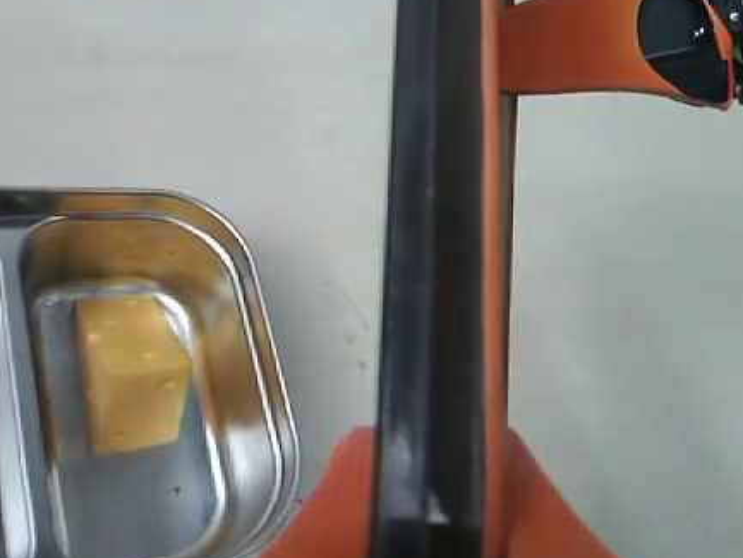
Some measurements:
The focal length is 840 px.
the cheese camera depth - 32 centimetres
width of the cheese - 4 centimetres
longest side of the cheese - 7 centimetres
